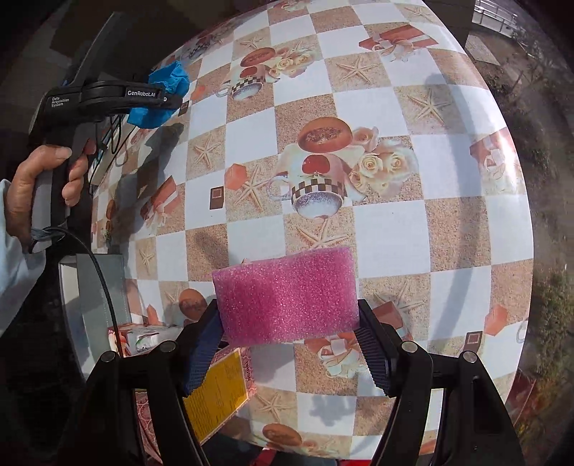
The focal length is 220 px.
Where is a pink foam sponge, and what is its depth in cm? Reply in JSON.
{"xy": [287, 297], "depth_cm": 9.9}
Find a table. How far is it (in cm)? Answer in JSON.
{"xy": [394, 233], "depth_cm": 17.5}
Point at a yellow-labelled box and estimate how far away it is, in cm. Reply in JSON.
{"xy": [219, 394], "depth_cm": 16.2}
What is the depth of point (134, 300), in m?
0.304
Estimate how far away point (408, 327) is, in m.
0.168
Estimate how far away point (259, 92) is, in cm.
22.0
